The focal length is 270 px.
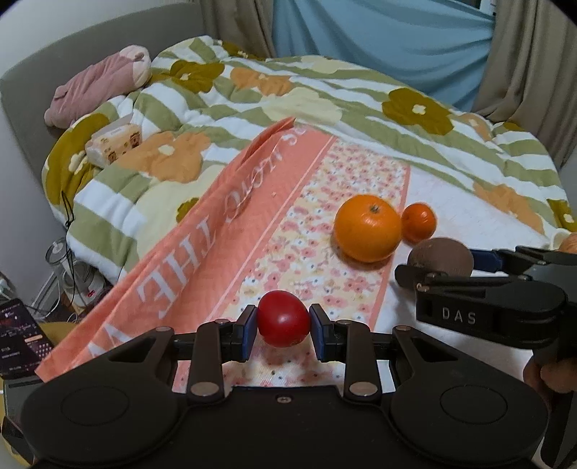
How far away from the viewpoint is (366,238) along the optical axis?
0.20m

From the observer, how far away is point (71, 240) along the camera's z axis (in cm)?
47.2

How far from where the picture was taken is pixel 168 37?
869 millimetres

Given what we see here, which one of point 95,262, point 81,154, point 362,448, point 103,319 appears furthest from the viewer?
point 81,154

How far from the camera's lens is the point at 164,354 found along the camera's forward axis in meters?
0.08

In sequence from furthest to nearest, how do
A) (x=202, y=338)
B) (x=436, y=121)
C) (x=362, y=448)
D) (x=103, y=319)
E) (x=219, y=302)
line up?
1. (x=436, y=121)
2. (x=219, y=302)
3. (x=103, y=319)
4. (x=202, y=338)
5. (x=362, y=448)

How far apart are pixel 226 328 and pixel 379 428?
0.08m

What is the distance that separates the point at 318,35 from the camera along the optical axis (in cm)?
110.1

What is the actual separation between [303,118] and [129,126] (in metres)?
0.50

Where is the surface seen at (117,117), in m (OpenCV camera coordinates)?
(-0.498, -0.399, 0.614)

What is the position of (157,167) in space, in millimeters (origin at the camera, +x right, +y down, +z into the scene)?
(-306, -201, 574)

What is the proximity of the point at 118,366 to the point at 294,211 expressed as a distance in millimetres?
218

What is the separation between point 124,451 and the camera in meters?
0.04

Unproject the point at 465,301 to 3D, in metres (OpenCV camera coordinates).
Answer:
(0.090, 0.025, 0.111)

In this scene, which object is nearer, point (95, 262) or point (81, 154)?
point (95, 262)

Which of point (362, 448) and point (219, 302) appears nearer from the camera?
point (362, 448)

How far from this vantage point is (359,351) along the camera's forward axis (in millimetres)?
84

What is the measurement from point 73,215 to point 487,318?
0.73 meters

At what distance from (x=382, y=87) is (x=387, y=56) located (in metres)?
0.48

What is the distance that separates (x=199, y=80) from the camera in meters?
0.77

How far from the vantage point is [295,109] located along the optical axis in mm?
742

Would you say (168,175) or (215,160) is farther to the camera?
(215,160)

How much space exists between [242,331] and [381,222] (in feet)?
0.47
